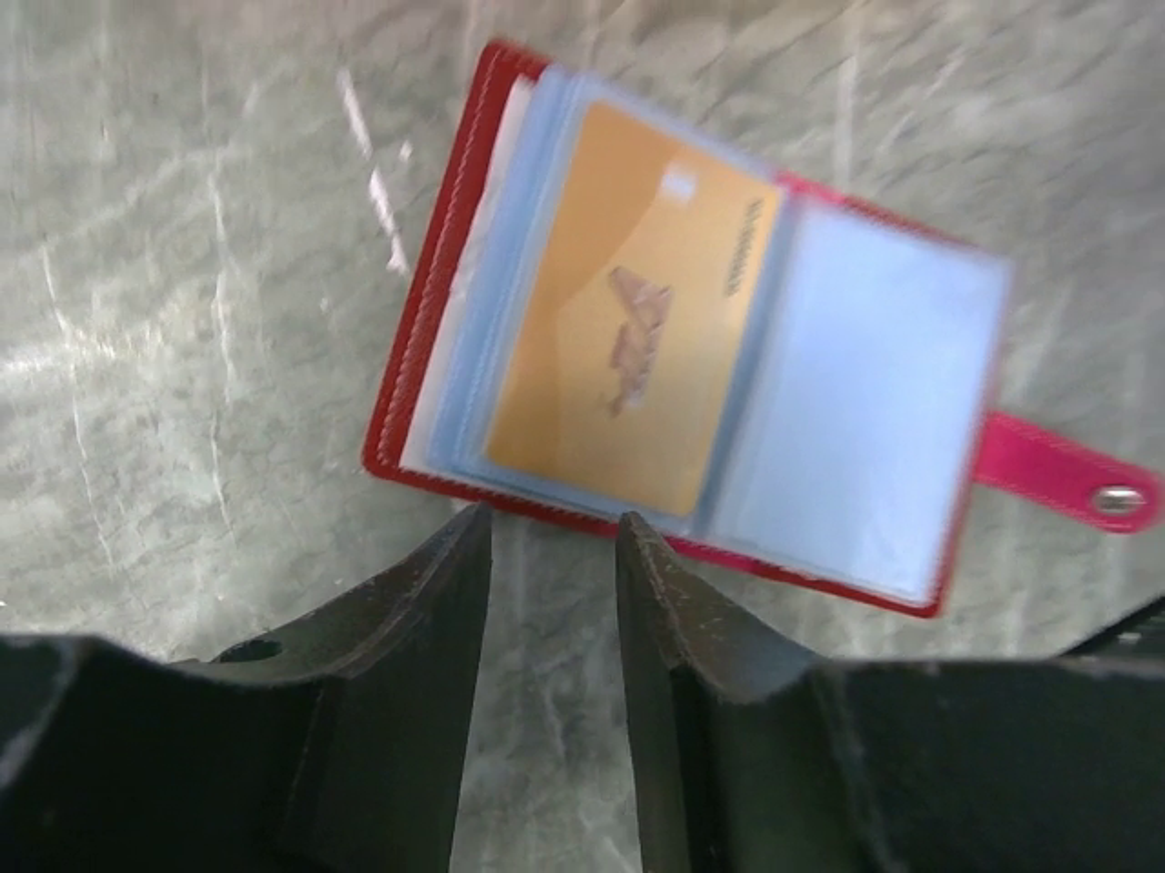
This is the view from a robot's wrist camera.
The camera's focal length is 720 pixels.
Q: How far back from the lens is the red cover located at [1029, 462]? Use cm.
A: 21.6
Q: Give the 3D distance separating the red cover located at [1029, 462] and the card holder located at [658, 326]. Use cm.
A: 13.2
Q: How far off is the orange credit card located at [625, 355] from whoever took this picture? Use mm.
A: 167
